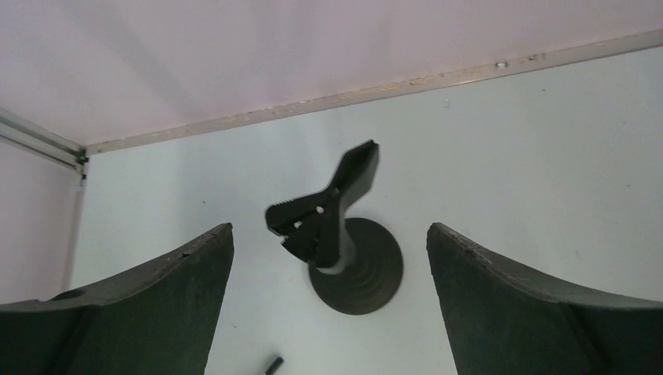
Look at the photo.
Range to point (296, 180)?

44.3 cm.

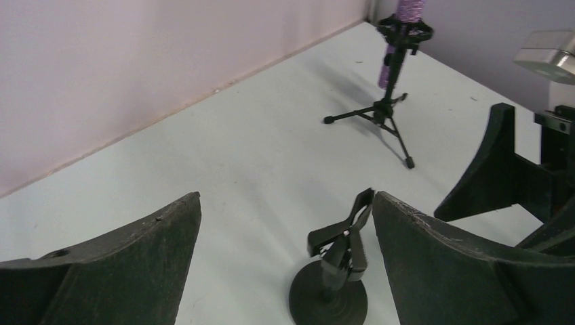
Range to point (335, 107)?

64.2 cm.

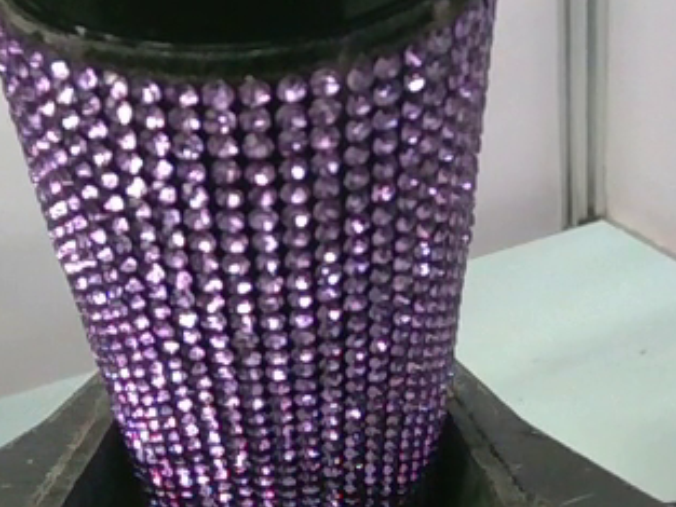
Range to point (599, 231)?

83.6 cm.

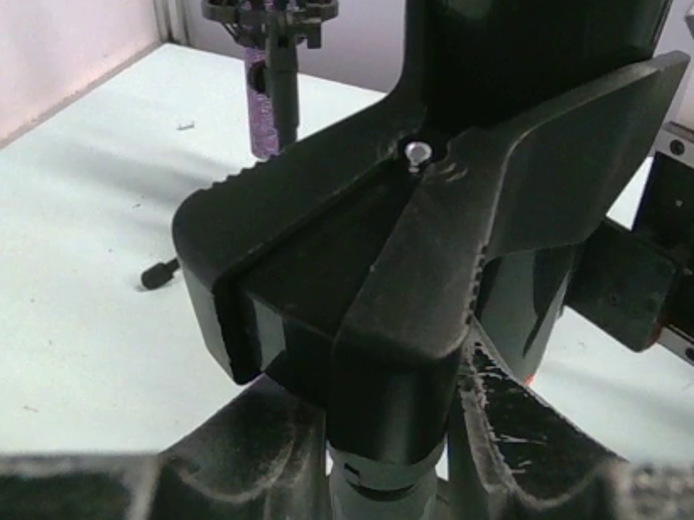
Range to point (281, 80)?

50.0 cm.

